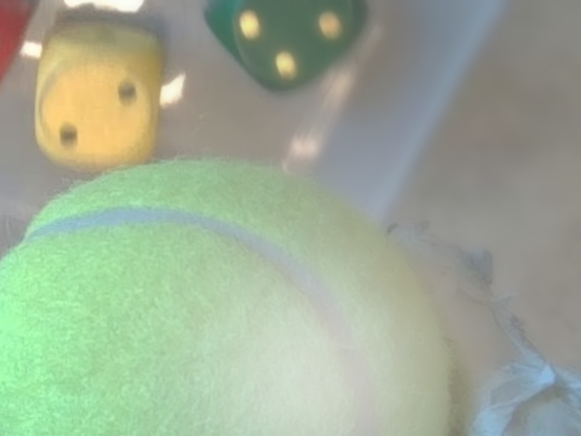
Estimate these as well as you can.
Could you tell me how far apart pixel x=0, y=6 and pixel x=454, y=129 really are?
roughly 21.7 centimetres
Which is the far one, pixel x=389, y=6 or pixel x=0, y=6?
pixel x=389, y=6
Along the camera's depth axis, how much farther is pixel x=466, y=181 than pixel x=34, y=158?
roughly 6.1 centimetres
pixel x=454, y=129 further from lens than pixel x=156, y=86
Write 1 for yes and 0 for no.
1
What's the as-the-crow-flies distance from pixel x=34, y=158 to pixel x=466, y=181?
roughly 21.0 centimetres
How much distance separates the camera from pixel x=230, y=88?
roughly 38.3 centimetres
